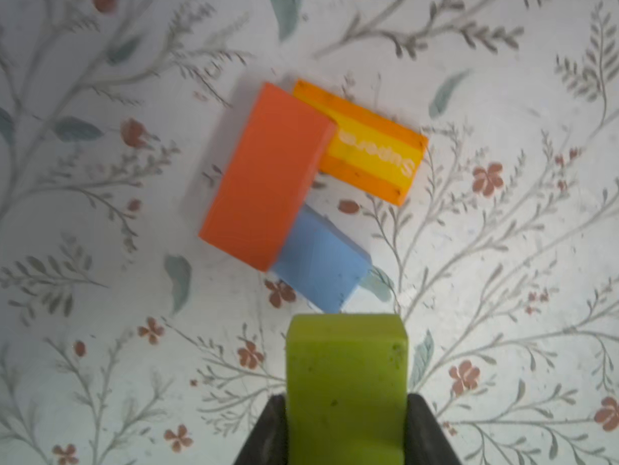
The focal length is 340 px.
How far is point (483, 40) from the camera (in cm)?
14.3
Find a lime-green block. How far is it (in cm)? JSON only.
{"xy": [346, 352], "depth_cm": 7.9}
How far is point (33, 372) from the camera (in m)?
0.173
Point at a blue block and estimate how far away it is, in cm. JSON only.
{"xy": [323, 265], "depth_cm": 14.4}
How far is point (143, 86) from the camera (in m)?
0.152
